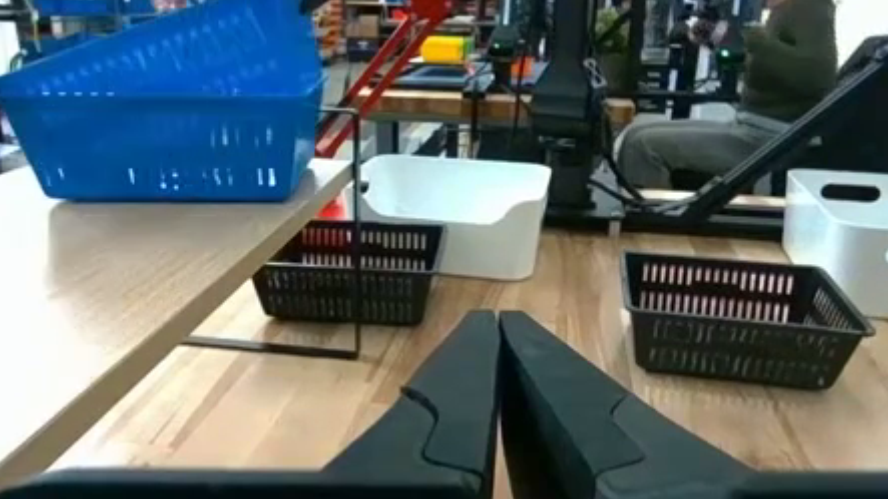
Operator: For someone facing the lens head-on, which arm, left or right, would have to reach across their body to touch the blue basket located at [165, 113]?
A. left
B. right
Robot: A
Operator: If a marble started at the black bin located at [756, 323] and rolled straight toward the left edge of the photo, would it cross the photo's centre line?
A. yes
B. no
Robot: A
